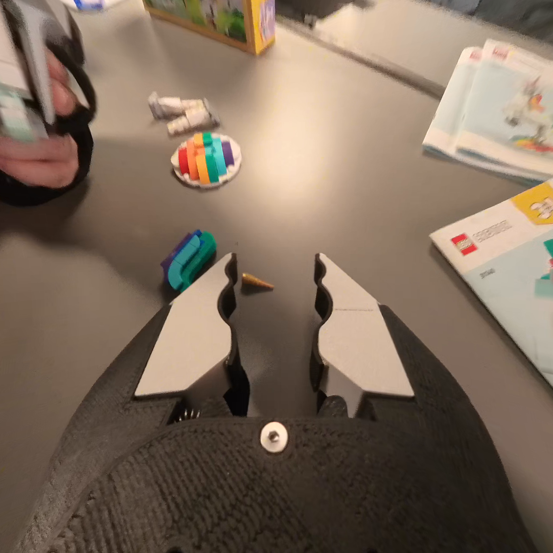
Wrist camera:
[request] Between the surface at 271,295 and the surface at 335,490, which is nearer the lens?
[reply] the surface at 335,490
[request] Between the surface at 396,145 and the surface at 208,251, which is nearer the lens?
[reply] the surface at 208,251
[request] Between the surface at 439,97 and the surface at 51,390, which is nearer the lens?
[reply] the surface at 51,390
[request] Next, the distance between the surface at 396,145 and the surface at 439,97.
[reply] 9.1 cm
[request] Estimate the distance that separates the surface at 382,62 and the surface at 335,490.
[reply] 38.8 cm
[request] What distance separates the surface at 382,62 from the camera?
[reply] 27.3 cm
[request] If I drew a straight line from the surface at 51,390 to the surface at 271,295, how long would it be?
[reply] 15.1 cm
